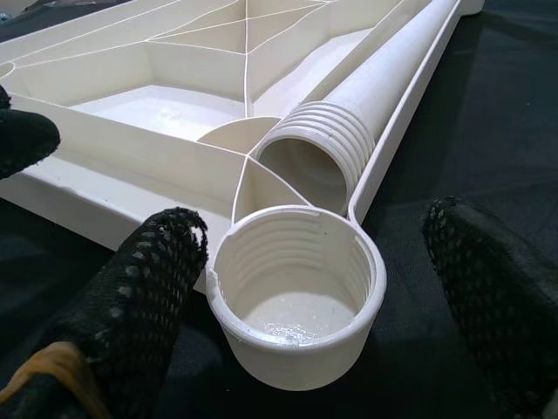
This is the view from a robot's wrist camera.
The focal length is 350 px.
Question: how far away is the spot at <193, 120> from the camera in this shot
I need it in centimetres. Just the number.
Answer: 28.8

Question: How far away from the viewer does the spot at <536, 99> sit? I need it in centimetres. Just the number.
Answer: 27.9

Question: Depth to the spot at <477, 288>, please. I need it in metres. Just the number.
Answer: 0.073

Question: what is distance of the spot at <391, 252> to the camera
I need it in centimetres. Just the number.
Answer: 17.0

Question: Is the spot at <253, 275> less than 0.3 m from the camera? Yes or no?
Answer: yes

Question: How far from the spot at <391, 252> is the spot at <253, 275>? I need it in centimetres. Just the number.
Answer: 7.0

